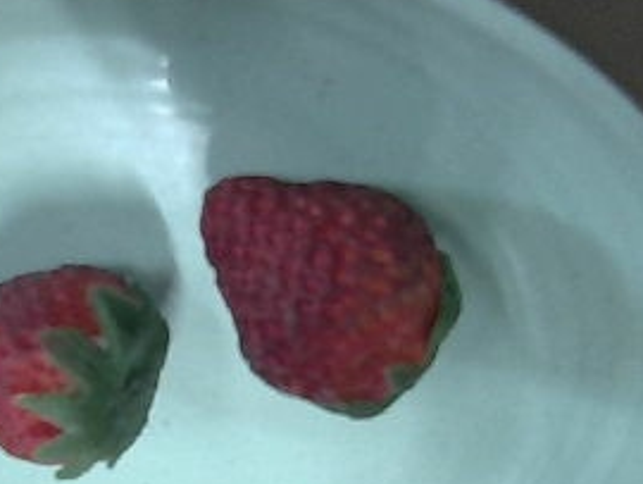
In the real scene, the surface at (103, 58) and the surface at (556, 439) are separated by 9.8 centimeters, point to point.
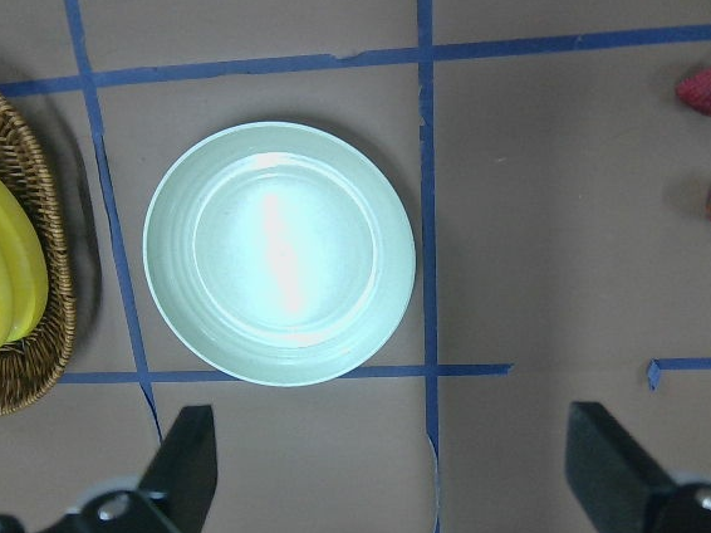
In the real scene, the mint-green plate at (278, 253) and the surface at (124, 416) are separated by 20.7 centimeters, point to point.
